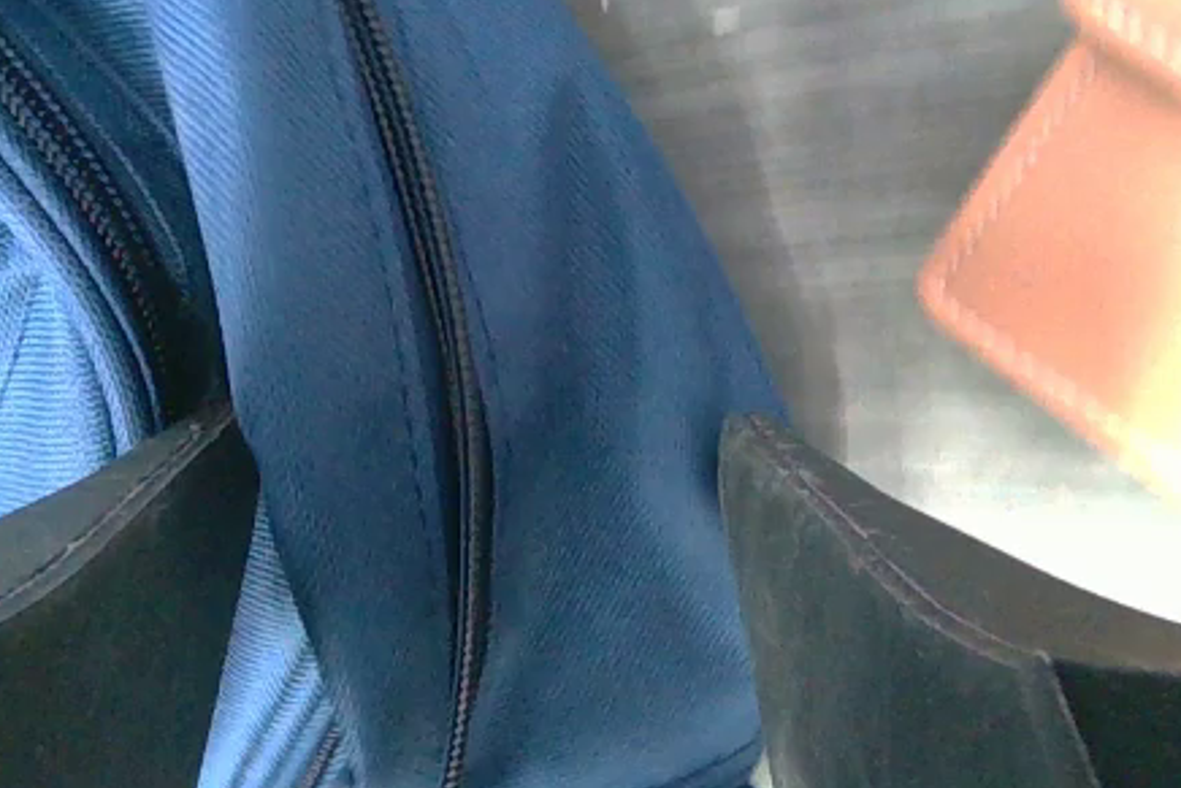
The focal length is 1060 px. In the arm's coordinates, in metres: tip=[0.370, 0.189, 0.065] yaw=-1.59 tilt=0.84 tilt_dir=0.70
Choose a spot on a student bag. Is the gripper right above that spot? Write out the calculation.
Student bag: at (421, 136)
Spot straight below the gripper: (485, 424)
Offset right in the picture ≈ -0.005 m
Offset up in the picture ≈ 0.040 m
Picture right, in the arm's axes = (cos(yaw), sin(yaw)) = (cos(-1.59), sin(-1.59)) = (-0.019, -1.000)
Picture up, in the arm's axes = (-sin(yaw), cos(yaw)) = (1.000, -0.019)
Move = offset right × picture right + offset up × picture up = -0.005 × (-0.019, -1.000) + 0.040 × (1.000, -0.019) = (0.040, 0.004) m
Target = tip + move = (0.370, 0.189) + (0.040, 0.004) = (0.410, 0.193) m
Distance to move = √(0.040² + 0.004²) = 0.040 m
Lined up (within 0.02 m)? 0.040 ≥ 0.02, so no
